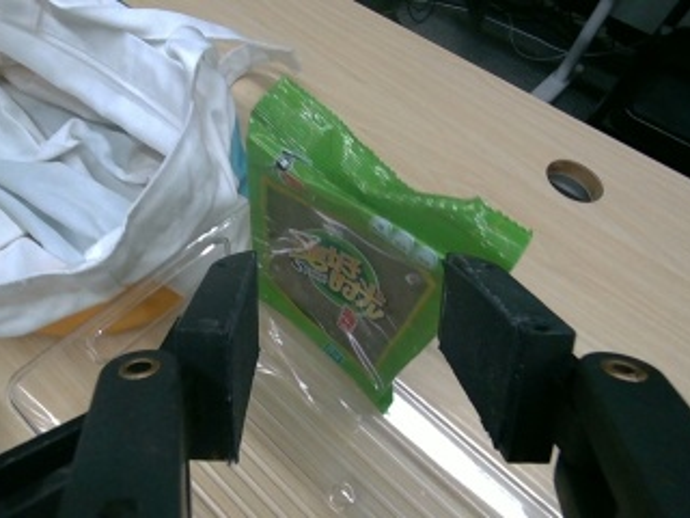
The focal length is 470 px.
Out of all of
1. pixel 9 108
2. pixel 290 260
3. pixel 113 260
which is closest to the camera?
pixel 113 260

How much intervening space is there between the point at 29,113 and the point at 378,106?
287 millimetres

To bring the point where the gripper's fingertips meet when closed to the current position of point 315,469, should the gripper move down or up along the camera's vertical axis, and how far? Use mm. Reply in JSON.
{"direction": "down", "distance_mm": 104}

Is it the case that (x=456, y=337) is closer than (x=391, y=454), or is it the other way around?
(x=456, y=337)

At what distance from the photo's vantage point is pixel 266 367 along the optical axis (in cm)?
27.4

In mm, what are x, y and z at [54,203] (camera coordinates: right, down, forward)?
(-183, -35, 281)

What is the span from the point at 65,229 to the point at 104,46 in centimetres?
12.7

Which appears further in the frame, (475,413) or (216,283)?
(475,413)

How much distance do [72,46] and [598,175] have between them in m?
0.429

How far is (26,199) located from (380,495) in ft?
0.905

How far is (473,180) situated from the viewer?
0.392 m

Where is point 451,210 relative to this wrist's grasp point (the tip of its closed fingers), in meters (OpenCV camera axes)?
(0.035, -0.025, 0.046)

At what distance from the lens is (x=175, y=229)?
8.72 inches

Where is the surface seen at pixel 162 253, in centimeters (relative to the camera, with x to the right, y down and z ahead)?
(-8.8, -0.3, 22.0)

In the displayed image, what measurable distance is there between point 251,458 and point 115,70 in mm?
261

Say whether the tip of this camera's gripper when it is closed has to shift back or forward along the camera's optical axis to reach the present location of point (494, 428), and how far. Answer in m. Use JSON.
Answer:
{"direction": "back", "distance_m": 0.030}

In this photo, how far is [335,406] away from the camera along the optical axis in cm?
26.9

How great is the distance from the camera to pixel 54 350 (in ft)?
0.841

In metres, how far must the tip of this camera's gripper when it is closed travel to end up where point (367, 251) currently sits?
0.077

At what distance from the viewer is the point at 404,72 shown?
0.461 metres

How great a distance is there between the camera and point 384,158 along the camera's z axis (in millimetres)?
389

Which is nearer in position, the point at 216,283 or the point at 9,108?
the point at 216,283

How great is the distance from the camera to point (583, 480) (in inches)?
2.81

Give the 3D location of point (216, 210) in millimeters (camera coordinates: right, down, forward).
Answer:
(-67, -25, 239)

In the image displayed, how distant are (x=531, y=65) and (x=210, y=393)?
181.9 cm

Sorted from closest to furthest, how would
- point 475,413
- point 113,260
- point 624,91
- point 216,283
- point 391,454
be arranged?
point 216,283 → point 113,260 → point 391,454 → point 475,413 → point 624,91

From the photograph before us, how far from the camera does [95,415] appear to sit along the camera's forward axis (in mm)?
56
